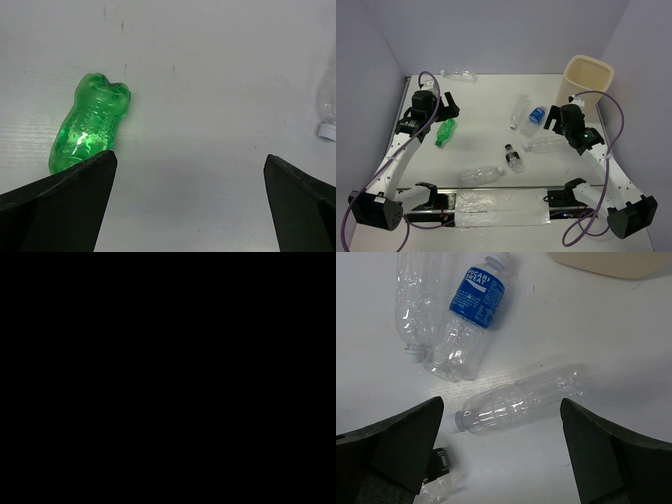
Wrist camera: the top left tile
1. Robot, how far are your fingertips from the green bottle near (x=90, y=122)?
I'd put it at 0.181 m.
